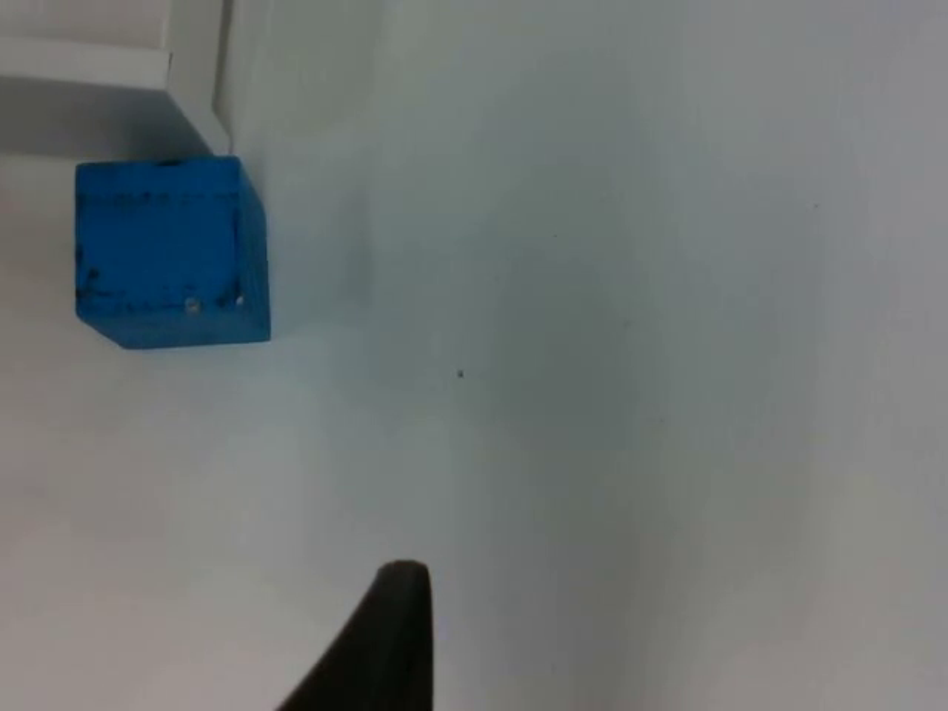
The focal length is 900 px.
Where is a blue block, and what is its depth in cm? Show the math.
Pixel: (172, 230)
Edges: (166, 162), (174, 345)
Apparent size = √((174 − 166)² + (345 − 162)²) = 183 px
Physical size ≈ 6.2 cm
Depth = focal length × physical size / apparent size = 900 × 6.2 / 183 = 30.5 cm
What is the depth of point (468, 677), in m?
0.31
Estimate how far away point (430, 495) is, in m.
0.32
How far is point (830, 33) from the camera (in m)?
0.36
